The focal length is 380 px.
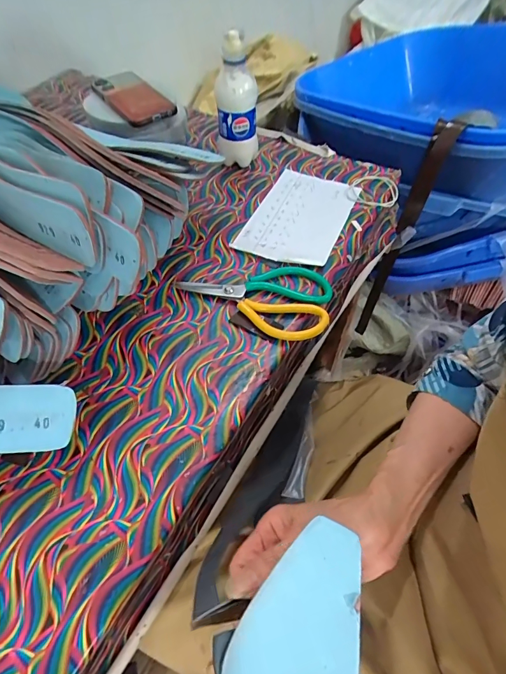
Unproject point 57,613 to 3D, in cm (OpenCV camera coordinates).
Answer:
(-14.8, 20.8, 28.3)

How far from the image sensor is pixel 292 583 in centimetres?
23.3

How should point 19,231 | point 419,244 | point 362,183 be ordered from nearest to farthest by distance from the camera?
point 19,231 → point 362,183 → point 419,244

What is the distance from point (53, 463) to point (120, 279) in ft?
0.593

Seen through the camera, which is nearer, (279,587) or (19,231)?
(279,587)

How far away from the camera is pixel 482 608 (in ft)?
0.956

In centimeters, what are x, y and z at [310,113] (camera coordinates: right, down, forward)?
(11.9, -46.6, 78.2)

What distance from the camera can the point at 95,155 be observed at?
379mm

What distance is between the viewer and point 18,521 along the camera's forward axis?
31.8 centimetres

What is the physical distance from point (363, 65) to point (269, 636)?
1.075 metres

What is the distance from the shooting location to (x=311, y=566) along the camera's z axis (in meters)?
0.236

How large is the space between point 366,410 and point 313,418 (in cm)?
7.8

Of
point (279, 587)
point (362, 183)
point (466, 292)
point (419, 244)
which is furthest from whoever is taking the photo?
point (466, 292)

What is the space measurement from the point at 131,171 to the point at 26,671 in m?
0.432

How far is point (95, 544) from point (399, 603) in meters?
0.260

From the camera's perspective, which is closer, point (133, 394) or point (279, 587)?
point (279, 587)

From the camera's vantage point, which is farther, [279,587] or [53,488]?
[53,488]

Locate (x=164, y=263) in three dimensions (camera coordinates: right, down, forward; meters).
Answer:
(-0.116, -0.097, 0.493)

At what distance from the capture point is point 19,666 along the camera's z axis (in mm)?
265

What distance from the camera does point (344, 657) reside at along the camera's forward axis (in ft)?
0.719

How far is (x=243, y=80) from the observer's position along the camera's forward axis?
503mm

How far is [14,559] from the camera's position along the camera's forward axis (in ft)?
0.990

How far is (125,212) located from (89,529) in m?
0.280
